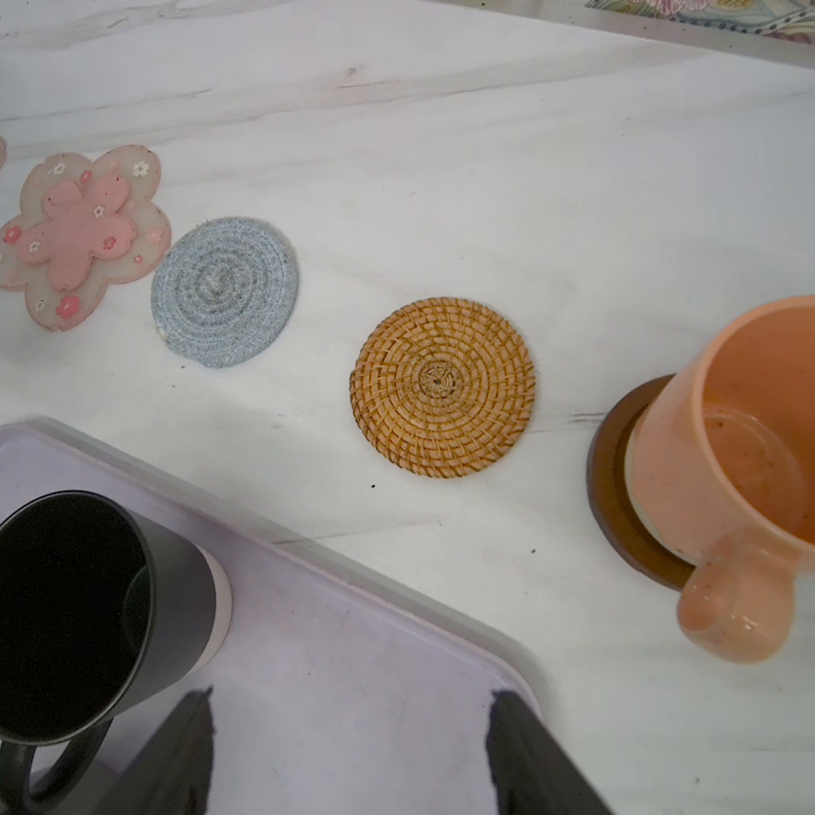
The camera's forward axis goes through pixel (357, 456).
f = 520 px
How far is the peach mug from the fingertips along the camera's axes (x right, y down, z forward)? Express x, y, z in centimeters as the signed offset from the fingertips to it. [21.4, -4.4, 14.2]
